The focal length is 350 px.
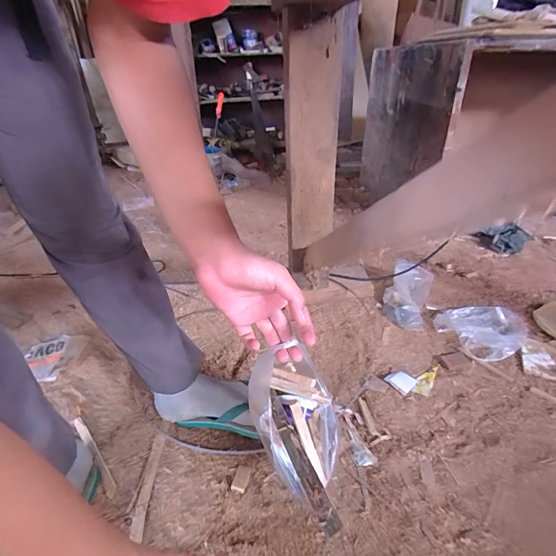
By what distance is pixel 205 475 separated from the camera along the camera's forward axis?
64.7 cm

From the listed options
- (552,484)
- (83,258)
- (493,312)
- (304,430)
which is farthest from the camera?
(493,312)

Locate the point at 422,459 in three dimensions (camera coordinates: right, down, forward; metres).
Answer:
(0.273, 0.341, 0.668)

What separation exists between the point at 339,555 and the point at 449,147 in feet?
4.410

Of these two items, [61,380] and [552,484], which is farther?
[61,380]

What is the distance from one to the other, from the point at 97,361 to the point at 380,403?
698 mm

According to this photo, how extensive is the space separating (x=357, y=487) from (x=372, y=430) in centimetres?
12.8

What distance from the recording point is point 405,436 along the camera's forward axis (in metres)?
0.710

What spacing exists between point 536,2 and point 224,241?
70.94 inches

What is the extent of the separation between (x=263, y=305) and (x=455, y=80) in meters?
1.337

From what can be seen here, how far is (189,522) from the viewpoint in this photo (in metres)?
0.582

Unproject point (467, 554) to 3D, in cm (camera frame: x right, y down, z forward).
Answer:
(28.7, 42.0, 53.9)

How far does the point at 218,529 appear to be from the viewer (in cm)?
57.1

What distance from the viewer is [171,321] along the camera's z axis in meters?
0.663

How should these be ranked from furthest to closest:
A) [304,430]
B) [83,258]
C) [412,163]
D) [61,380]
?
[412,163] > [61,380] > [83,258] > [304,430]

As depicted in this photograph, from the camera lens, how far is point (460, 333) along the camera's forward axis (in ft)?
3.109

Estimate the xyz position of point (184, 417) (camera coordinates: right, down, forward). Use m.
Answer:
(-0.186, 0.277, 0.707)

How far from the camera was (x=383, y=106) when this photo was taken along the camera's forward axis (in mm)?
1915

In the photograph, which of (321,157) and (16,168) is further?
(321,157)

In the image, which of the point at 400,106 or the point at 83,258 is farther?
the point at 400,106

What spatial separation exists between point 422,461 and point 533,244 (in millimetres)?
1403

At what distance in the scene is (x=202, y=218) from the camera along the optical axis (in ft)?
1.272

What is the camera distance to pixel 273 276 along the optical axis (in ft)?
1.258
